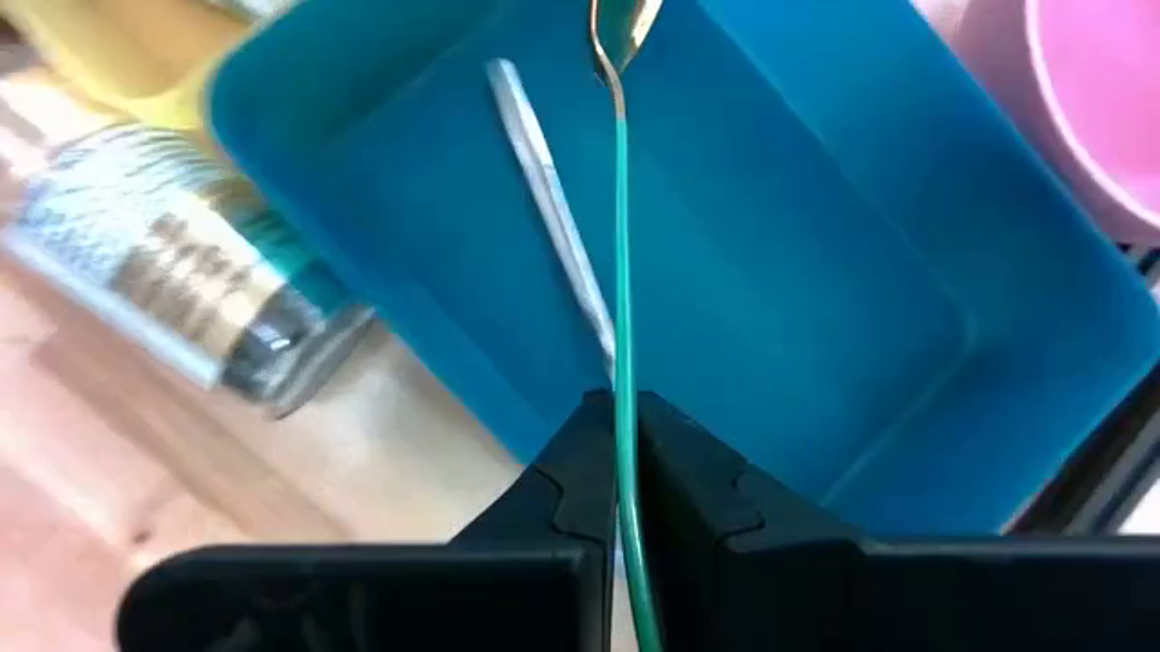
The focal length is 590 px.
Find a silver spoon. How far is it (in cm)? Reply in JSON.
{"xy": [546, 201], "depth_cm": 22.7}
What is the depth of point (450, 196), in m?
0.227
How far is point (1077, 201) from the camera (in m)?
0.192
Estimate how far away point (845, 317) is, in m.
0.247
